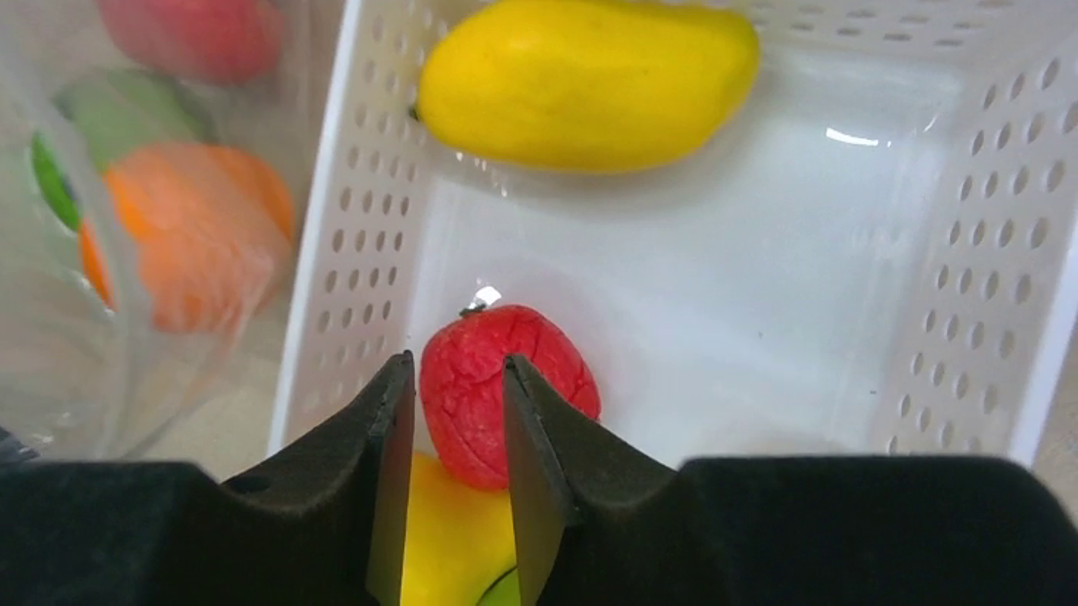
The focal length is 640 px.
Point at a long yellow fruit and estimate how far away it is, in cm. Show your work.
Position in the image: (577, 83)
Endpoints: (425, 64), (742, 101)
Apparent span = √((742 - 425)² + (101 - 64)²) = 319 px
Physical span ≈ 11.1 cm
Distance = focal length × physical span / apparent span = 640 × 11.1 / 319 = 22.3 cm
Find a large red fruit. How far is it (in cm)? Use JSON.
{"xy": [508, 330], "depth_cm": 22.7}
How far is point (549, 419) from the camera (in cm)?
10.2
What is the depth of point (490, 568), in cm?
23.2
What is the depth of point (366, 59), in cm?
21.7
